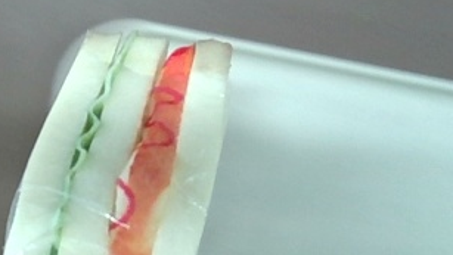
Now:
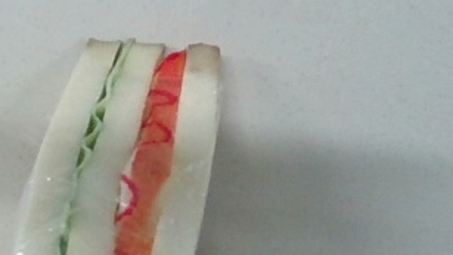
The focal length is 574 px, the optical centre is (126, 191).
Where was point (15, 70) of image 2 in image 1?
[341, 233]
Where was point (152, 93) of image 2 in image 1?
moved
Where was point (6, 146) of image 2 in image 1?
out of view
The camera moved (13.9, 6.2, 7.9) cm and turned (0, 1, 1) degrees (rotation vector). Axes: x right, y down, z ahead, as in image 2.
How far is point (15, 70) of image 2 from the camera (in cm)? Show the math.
Match in image 1: (341, 233)
Lens distortion: small
Corrected for the turn = (341, 233) rotated by (0, -1, -1) degrees = (330, 229)
Parallax in x = 330 - 15 = 315 px
Pixels from centre = 330 - 126 = 204 px
Depth = (focal length * move right - pixels from centre * move ahead) / parallax = (574 * 13.9 - 204 * 7.9) / 315 = (7978.6 - 1611.6) / 315 = 6367 / 315 = 20.2 cm
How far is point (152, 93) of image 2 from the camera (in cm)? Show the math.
Match in image 1: it moved, so can't triangulate
Estimated depth ≈ 17.5 cm
